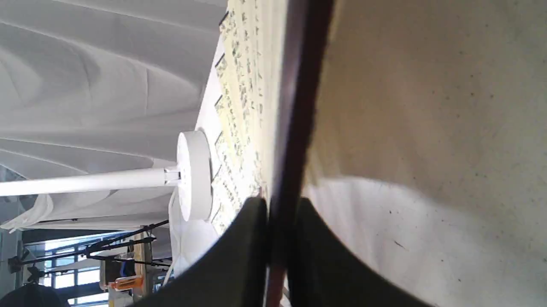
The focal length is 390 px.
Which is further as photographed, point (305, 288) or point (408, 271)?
point (408, 271)

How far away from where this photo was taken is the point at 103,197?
2.63 meters

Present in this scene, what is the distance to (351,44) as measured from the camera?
212 millimetres

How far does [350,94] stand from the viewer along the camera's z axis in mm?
215

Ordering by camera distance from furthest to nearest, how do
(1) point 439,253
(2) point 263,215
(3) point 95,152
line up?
(3) point 95,152 > (1) point 439,253 > (2) point 263,215

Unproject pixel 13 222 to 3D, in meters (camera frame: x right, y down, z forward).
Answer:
(-1.839, 0.642, 2.724)

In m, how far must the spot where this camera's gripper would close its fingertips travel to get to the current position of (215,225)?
0.47

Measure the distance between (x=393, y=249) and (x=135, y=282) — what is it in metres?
3.35

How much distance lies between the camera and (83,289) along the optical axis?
4407 millimetres

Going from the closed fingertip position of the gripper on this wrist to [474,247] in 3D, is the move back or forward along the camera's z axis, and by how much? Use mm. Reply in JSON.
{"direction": "forward", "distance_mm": 25}

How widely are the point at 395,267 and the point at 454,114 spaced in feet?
0.27

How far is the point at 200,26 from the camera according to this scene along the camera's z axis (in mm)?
1436

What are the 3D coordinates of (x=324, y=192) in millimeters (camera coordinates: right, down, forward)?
(30, 40, 250)

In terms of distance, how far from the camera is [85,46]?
1.46m

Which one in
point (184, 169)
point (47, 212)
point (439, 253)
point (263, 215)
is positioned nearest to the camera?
point (263, 215)

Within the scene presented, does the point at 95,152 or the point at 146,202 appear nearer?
the point at 95,152

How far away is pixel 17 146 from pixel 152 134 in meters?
0.64

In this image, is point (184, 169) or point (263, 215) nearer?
point (263, 215)

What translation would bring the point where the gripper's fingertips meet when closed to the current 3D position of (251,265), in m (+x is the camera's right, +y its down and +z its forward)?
(-0.005, -0.003, -0.044)

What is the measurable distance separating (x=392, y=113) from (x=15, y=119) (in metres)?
2.00

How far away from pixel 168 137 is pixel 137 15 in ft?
2.99

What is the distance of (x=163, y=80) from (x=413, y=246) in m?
1.67

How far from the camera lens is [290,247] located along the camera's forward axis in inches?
3.31

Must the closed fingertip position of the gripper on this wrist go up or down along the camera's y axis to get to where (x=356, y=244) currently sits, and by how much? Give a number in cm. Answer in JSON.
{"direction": "down", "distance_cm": 3.5}

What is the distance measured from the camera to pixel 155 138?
212.7 centimetres

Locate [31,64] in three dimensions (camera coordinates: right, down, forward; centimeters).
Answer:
(-93.0, -25.1, 148.2)

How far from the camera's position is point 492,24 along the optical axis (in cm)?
13.2
